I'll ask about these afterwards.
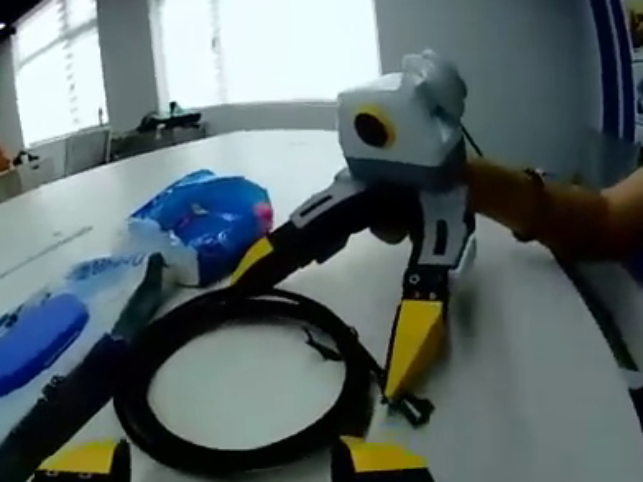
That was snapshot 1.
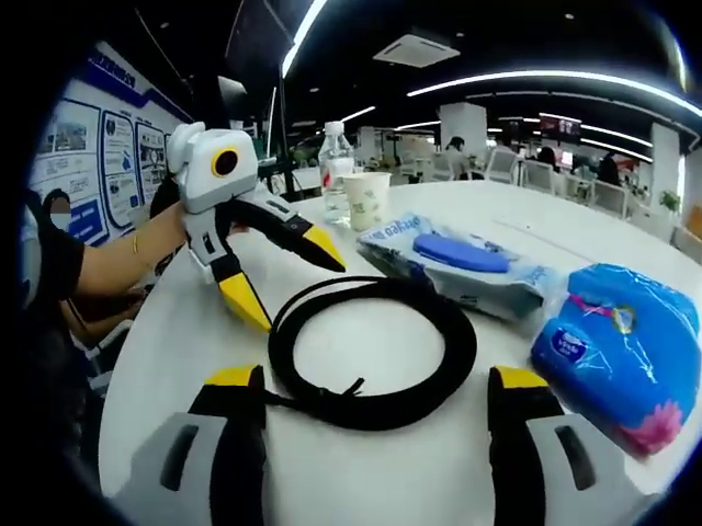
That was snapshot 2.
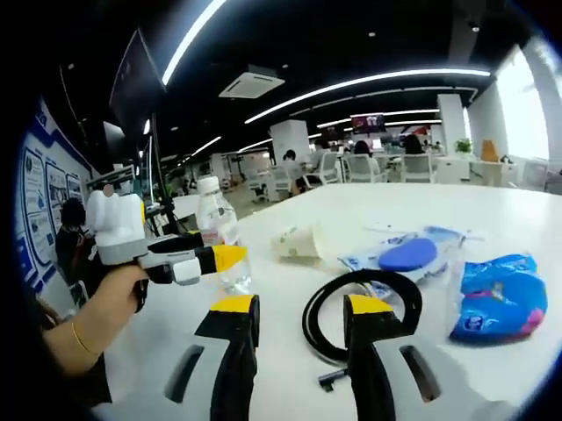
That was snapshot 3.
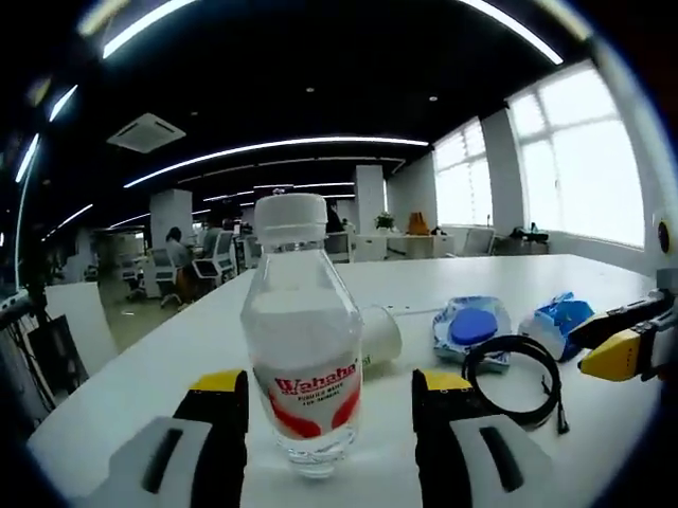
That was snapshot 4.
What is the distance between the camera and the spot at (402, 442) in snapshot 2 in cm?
8.8 centimeters
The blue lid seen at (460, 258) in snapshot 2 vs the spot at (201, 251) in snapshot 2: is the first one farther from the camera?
yes
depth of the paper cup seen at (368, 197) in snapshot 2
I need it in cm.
31.3 centimeters
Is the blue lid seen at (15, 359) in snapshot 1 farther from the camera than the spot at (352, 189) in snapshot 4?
no
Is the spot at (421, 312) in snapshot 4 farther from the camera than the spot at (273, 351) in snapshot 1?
yes
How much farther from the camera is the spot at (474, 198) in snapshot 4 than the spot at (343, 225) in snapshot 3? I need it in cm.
229.0 centimeters
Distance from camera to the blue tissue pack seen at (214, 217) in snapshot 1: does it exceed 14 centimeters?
yes
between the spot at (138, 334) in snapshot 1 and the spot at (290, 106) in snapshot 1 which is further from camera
the spot at (290, 106) in snapshot 1
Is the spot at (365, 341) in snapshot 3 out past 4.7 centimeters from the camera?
yes
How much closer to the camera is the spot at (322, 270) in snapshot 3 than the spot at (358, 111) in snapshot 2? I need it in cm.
423.5 centimeters
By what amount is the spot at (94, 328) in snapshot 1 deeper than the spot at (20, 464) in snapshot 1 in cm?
7.5 centimeters
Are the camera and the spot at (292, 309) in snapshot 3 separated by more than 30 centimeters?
no
